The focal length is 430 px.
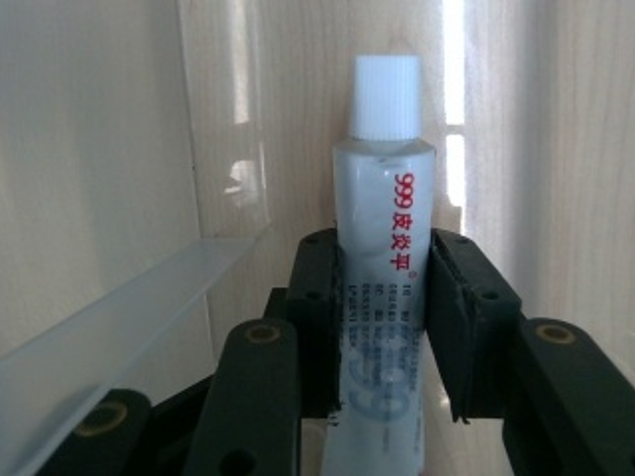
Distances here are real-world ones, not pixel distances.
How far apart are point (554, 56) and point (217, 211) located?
10.0 centimetres

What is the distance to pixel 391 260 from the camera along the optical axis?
0.286 ft

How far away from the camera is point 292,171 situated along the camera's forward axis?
4.75 inches

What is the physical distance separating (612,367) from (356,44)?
9.3cm

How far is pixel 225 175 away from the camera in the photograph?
12.2 centimetres

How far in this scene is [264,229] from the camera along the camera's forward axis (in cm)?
12.5

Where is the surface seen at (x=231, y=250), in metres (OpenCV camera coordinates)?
(-0.025, 0.004, 0.126)

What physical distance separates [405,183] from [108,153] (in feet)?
0.284

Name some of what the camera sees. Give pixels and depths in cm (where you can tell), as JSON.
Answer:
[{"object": "white tube", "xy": [385, 199], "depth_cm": 8.4}, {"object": "clear divider wall", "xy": [94, 318]}]

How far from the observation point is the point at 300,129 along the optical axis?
11.8cm

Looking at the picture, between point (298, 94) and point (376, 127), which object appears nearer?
point (376, 127)

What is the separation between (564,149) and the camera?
0.373ft

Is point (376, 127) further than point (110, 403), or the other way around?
point (376, 127)

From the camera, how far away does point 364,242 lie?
0.286ft

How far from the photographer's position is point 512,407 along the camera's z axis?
71 mm

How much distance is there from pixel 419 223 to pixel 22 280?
11.9cm

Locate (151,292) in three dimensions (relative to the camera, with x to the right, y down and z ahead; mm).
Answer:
(-48, 16, 129)
